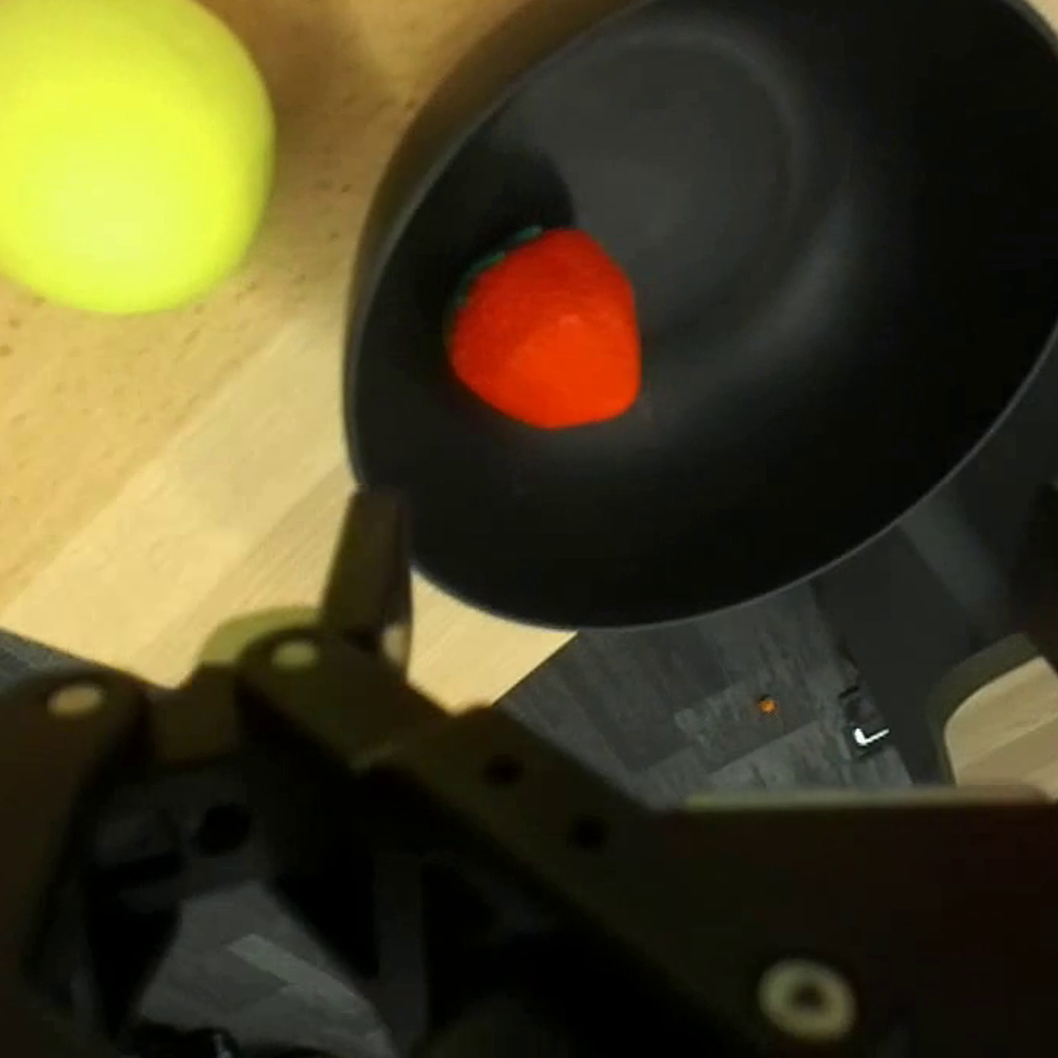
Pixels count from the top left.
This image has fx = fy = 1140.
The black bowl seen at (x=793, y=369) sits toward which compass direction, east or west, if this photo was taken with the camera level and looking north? east
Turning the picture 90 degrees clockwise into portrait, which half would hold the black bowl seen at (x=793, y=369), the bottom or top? bottom
